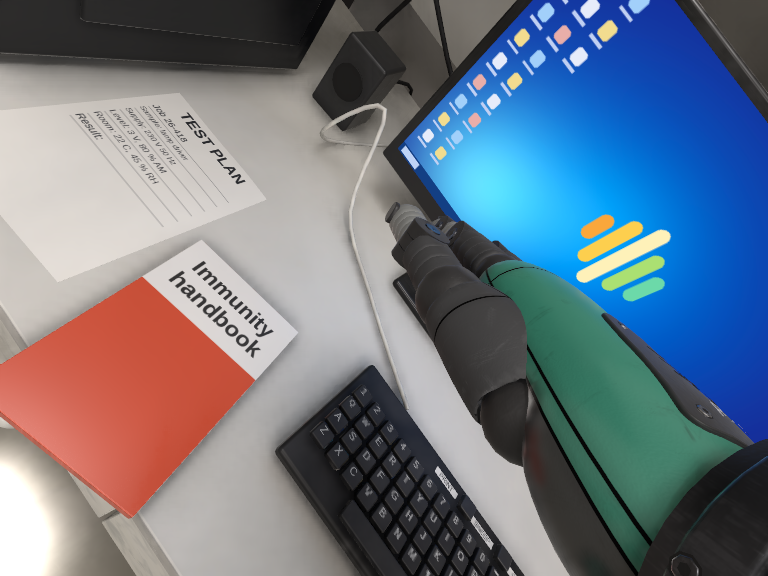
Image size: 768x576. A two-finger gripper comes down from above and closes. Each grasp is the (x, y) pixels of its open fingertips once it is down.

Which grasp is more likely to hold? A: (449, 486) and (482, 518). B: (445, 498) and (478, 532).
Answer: A

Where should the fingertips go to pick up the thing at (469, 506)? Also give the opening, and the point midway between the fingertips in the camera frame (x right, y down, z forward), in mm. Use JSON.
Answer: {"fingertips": [[452, 490], [477, 524]], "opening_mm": 41, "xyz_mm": [80, 216, 398]}

